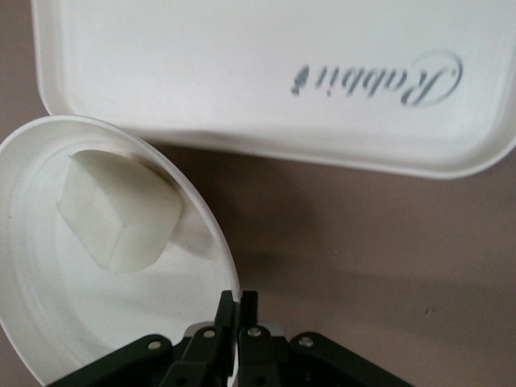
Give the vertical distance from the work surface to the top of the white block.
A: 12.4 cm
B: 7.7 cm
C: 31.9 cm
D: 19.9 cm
B
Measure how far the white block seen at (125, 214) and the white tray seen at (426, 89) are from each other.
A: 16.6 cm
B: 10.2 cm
A
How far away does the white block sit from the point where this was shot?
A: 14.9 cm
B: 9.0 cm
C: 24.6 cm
A
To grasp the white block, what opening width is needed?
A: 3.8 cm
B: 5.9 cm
B
